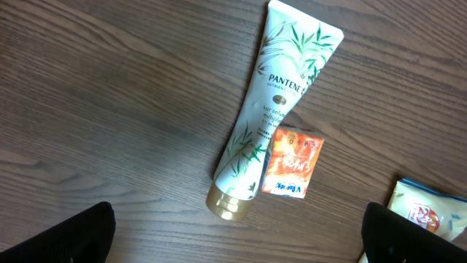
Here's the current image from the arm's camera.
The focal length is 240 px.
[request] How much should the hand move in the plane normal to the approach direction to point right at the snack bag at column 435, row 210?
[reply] Right: 26.5 centimetres, down: 15.7 centimetres.
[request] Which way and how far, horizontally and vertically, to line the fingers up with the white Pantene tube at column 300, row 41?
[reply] Right: 6.1 centimetres, up: 5.2 centimetres.
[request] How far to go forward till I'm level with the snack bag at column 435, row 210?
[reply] Approx. 16.1 centimetres.
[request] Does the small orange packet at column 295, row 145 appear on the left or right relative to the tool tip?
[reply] Right.
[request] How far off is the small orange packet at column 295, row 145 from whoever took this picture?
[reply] Approx. 24.7 centimetres.
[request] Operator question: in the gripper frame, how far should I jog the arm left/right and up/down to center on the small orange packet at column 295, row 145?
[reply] Right: 6.4 centimetres, down: 4.9 centimetres.
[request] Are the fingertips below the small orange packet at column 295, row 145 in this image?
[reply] Yes.
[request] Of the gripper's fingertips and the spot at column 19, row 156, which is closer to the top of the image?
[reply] The spot at column 19, row 156.
